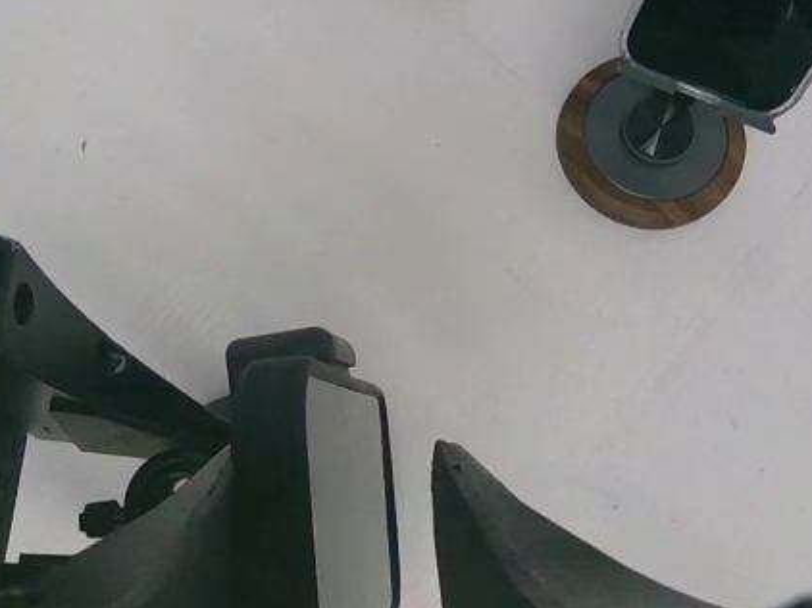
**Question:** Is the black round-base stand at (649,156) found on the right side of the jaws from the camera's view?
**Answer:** Yes.

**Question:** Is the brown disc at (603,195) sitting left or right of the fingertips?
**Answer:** right

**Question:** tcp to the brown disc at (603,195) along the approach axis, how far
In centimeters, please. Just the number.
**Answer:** 22.1

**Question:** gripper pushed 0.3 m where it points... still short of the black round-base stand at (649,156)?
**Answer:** No.

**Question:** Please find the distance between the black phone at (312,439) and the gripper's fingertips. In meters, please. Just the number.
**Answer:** 0.023

